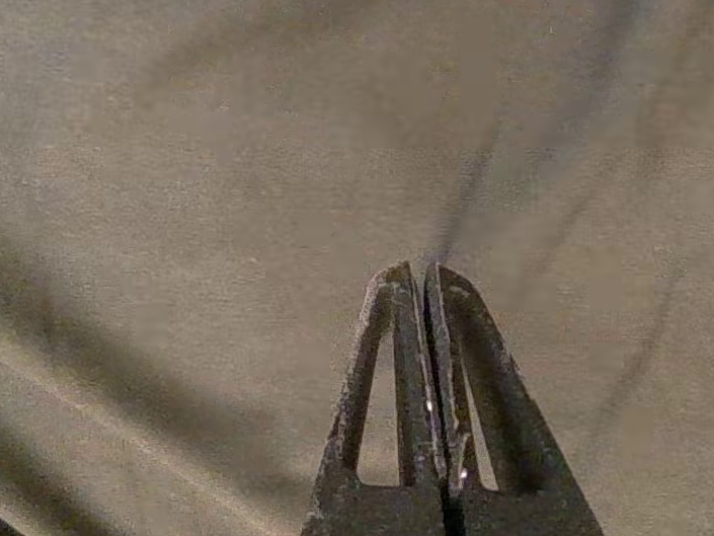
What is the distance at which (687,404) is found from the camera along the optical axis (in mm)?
164

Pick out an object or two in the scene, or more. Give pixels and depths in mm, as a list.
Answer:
- garment (120, 175): 160 mm

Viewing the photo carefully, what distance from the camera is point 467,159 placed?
14.5cm

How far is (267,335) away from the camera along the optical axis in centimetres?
17.3

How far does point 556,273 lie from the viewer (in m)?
0.154

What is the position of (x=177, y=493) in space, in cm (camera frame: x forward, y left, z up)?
(20.1, 5.6, -7.0)

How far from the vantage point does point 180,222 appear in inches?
6.44

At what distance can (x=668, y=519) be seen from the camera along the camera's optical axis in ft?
0.576

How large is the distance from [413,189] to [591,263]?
0.045 meters

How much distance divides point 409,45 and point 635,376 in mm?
99

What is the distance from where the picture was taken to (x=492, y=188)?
0.482ft

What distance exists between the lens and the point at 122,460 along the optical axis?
7.93 inches

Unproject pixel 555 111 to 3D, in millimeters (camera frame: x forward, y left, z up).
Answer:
(136, -41, 32)

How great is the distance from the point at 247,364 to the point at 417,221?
62mm
